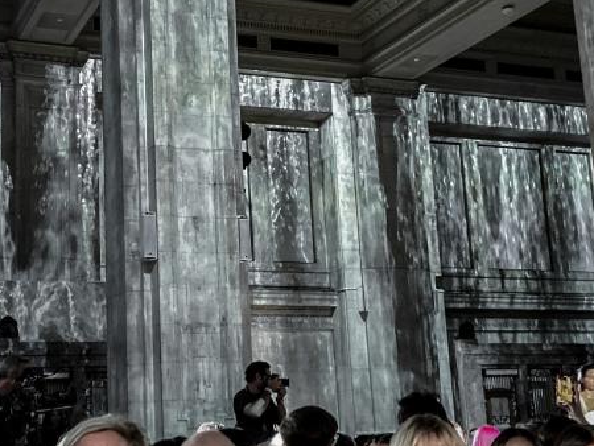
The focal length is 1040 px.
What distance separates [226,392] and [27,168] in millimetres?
7070

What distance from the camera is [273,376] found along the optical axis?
885cm

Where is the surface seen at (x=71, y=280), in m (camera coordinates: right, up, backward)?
(-3.10, -0.79, -14.15)

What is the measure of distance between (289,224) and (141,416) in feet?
27.9

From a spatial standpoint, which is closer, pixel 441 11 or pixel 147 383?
pixel 147 383

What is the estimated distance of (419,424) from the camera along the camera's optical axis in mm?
3356

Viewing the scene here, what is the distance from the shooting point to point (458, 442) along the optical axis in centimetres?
336

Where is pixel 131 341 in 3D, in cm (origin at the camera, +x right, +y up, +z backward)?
(-140, -100, -872)

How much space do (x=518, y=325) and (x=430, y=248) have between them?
229 cm

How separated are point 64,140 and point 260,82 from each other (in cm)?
354

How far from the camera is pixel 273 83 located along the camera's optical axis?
1683 centimetres

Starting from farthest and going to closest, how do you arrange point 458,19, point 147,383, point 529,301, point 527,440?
point 529,301
point 458,19
point 147,383
point 527,440

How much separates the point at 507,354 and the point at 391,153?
3.85 metres

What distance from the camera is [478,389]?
687 inches

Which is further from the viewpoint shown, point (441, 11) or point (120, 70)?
point (441, 11)

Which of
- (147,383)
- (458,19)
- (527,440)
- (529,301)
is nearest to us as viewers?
(527,440)

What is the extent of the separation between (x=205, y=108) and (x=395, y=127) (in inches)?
335

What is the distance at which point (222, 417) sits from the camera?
8622 mm

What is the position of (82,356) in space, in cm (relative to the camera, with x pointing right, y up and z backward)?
(-275, -172, -1318)

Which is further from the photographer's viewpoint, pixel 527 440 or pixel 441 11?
pixel 441 11

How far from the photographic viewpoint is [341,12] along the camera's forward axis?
56.5 ft

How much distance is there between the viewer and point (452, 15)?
15.4 m

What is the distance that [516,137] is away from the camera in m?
19.1
